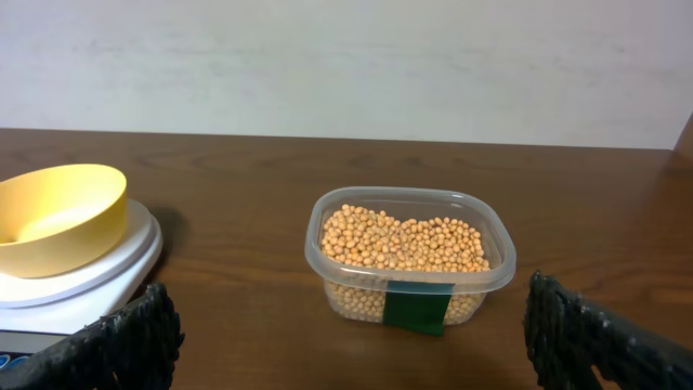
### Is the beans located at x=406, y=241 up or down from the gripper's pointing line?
down

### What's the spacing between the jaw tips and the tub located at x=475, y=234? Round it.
25 cm

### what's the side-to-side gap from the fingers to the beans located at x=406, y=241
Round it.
5 cm to the right

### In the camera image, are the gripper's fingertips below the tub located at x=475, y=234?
yes

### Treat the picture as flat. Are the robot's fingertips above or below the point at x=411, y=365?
above

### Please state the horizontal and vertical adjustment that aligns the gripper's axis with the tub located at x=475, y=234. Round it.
12 cm to the right, then 9 cm down

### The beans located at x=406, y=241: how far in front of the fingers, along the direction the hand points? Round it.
19 cm

